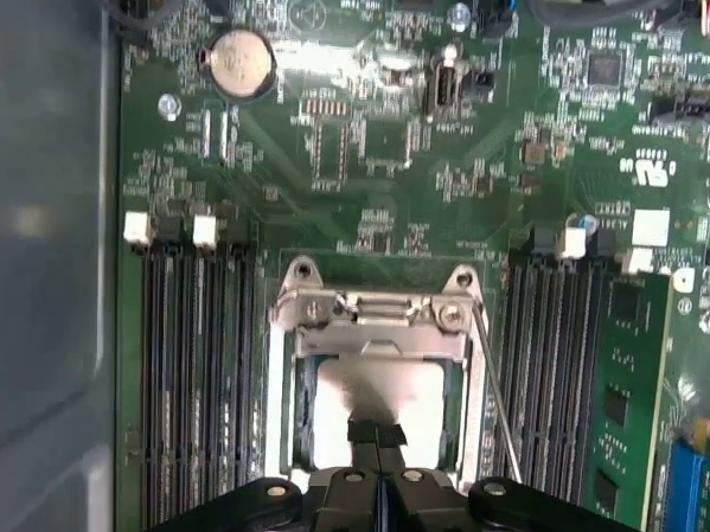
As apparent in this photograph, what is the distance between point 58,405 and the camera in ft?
0.433

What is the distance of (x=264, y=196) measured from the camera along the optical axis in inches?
6.27

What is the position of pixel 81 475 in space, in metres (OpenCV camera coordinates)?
(-0.088, 0.068, 0.148)

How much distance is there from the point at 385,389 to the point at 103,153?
0.398 feet

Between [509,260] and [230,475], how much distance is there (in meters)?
0.125

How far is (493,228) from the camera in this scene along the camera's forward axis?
16.5 cm

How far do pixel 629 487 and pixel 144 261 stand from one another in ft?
0.563

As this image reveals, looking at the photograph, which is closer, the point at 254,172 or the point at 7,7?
the point at 7,7

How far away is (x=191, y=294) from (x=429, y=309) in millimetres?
81

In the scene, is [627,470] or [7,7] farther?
[627,470]

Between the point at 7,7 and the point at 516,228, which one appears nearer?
the point at 7,7

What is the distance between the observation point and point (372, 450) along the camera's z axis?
0.444 ft

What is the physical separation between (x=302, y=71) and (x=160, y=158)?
0.184 ft

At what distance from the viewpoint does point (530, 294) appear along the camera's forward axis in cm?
16.5

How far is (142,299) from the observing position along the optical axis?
15.8 centimetres

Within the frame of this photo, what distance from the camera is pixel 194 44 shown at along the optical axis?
154 mm

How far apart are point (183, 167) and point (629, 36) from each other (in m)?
0.160

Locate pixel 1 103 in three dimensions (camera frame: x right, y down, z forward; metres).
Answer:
(-0.078, -0.036, 0.101)

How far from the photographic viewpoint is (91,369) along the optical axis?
150mm

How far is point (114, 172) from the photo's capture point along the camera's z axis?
0.508 feet

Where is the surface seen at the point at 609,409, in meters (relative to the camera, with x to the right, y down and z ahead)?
(0.085, 0.048, 0.157)
